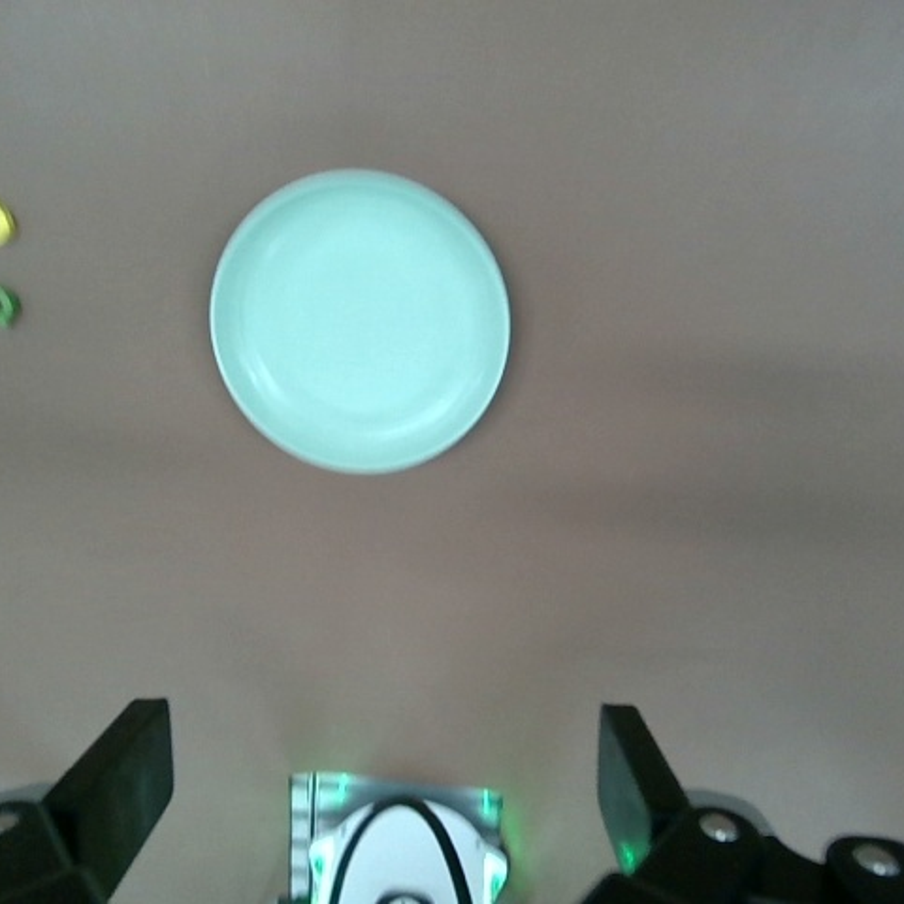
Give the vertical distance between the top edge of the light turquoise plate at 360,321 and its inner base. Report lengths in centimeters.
1.9cm.
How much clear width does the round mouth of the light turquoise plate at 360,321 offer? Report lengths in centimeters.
19.0cm.
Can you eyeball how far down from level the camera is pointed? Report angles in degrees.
68 deg.
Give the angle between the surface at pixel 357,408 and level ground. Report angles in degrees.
3 deg.
